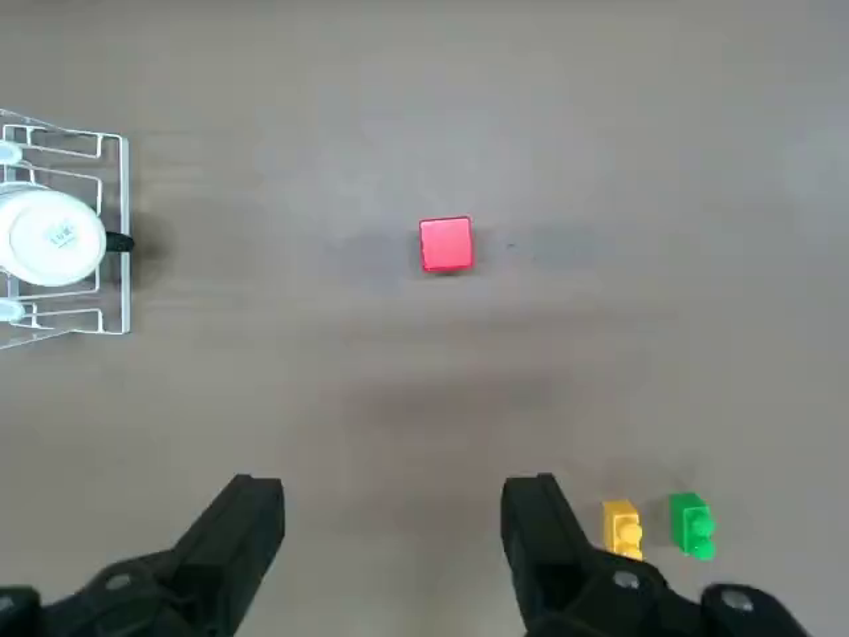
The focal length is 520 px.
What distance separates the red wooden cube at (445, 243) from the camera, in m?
Somewhere near 0.503 m.
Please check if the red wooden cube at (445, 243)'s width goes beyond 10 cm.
no
